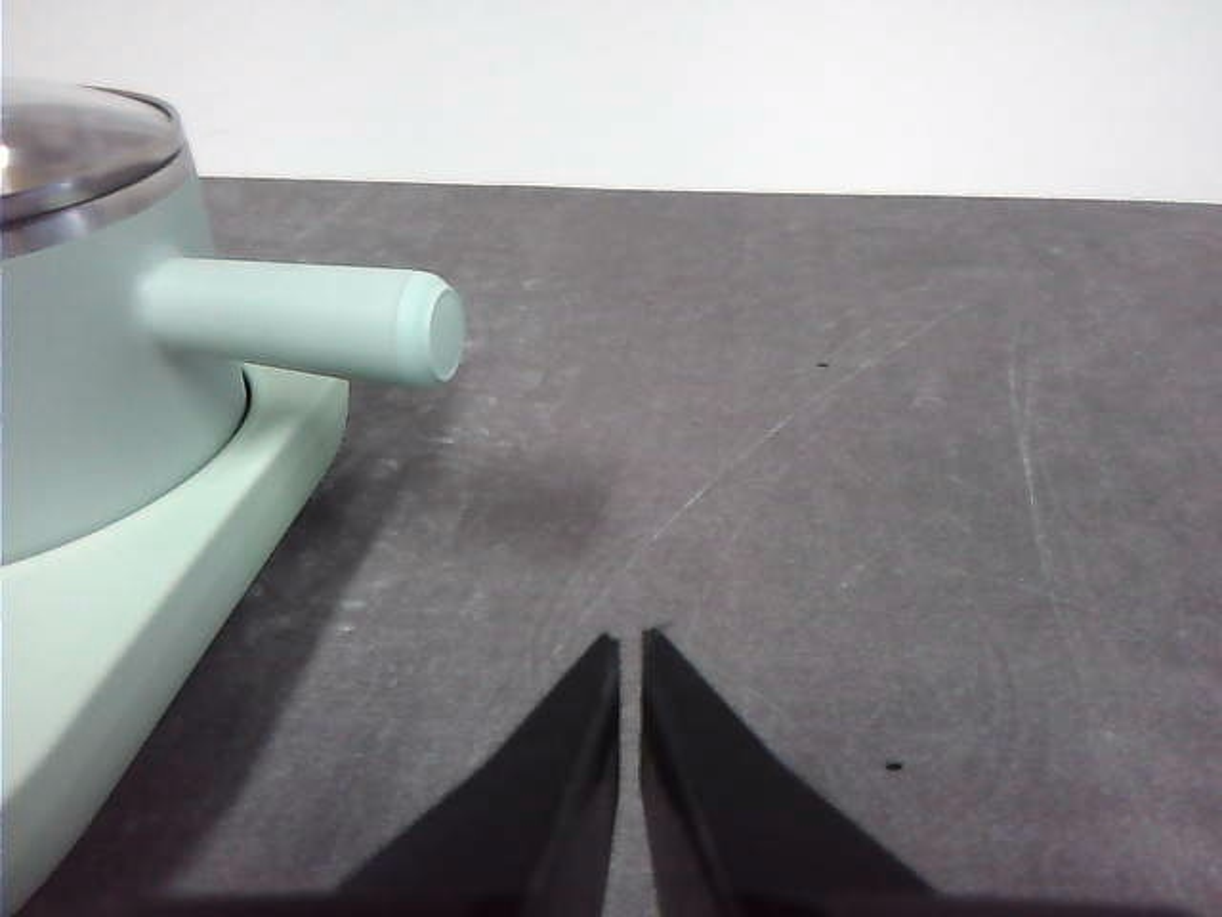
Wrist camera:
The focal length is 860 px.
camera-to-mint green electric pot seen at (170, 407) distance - 25.1 centimetres
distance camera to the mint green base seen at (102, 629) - 21.2 centimetres
